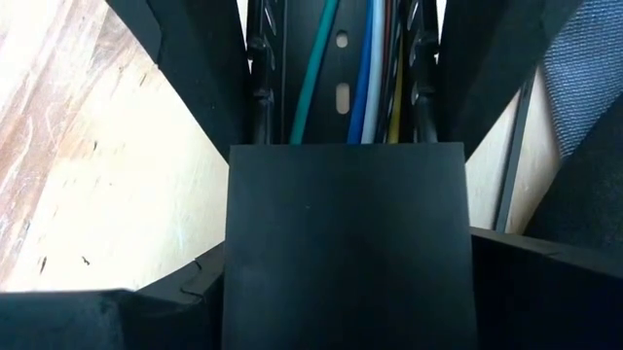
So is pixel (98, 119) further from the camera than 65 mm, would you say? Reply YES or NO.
YES
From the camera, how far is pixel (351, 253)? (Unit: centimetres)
6.4 cm
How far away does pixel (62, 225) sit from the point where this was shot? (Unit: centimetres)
12.2 cm
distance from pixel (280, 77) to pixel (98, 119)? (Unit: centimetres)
8.0 cm
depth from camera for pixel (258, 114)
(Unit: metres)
0.084 m
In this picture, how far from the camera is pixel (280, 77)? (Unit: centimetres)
11.8 cm
